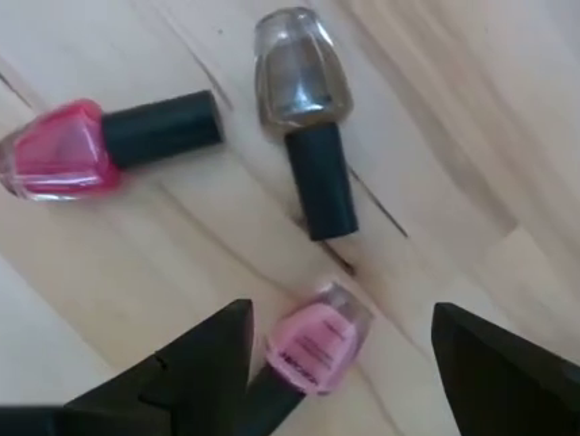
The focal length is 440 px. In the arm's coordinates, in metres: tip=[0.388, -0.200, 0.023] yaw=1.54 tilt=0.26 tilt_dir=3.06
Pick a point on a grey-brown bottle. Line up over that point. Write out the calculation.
Grey-brown bottle: at (304, 107)
Going straight down, the gripper lands at: (331, 289)
Offset right in the image ≈ -0.010 m
Offset up in the image ≈ 0.055 m
Image right, in the arm's axes = (cos(yaw), sin(yaw)) = (cos(1.54), sin(1.54)) = (0.031, 1.000)
Image up, in the arm's axes = (-sin(yaw), cos(yaw)) = (-1.000, 0.031)
Move = offset right * image right + offset up * image up = -0.010 * (0.031, 1.000) + 0.055 * (-1.000, 0.031) = (-0.055, -0.008) m
Goal = tip + move = (0.388, -0.200) + (-0.055, -0.008) = (0.333, -0.208) m
Length of the move = sqrt((-0.055)^2 + (-0.008)^2) = 0.056 m
Lined up before moving (within 0.02 m)? 0.056 >= 0.02, so no
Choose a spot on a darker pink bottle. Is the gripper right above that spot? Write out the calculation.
Darker pink bottle: at (100, 140)
Going straight down, the gripper lands at: (331, 289)
Offset right in the image ≈ -0.067 m
Offset up in the image ≈ 0.046 m
Image right, in the arm's axes = (cos(yaw), sin(yaw)) = (cos(1.54), sin(1.54)) = (0.031, 1.000)
Image up, in the arm's axes = (-sin(yaw), cos(yaw)) = (-1.000, 0.031)
Move = offset right * image right + offset up * image up = -0.067 * (0.031, 1.000) + 0.046 * (-1.000, 0.031) = (-0.048, -0.066) m
Goal = tip + move = (0.388, -0.200) + (-0.048, -0.066) = (0.340, -0.266) m
Length of the move = sqrt((-0.048)^2 + (-0.066)^2) = 0.082 m
Lined up (within 0.02 m)? 0.082 >= 0.02, so no
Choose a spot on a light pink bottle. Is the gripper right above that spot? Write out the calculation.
Light pink bottle: at (308, 345)
Going straight down, the gripper lands at: (331, 289)
Offset right in the image ≈ -0.008 m
Offset up in the image ≈ -0.016 m
Image right, in the arm's axes = (cos(yaw), sin(yaw)) = (cos(1.54), sin(1.54)) = (0.031, 1.000)
Image up, in the arm's axes = (-sin(yaw), cos(yaw)) = (-1.000, 0.031)
Move = offset right * image right + offset up * image up = -0.008 * (0.031, 1.000) + (-0.016) * (-1.000, 0.031) = (0.016, -0.008) m
Goal = tip + move = (0.388, -0.200) + (0.016, -0.008) = (0.404, -0.208) m
Length of the move = sqrt(0.016^2 + (-0.008)^2) = 0.018 m
Lined up (within 0.02 m)? 0.018 < 0.02, so yes
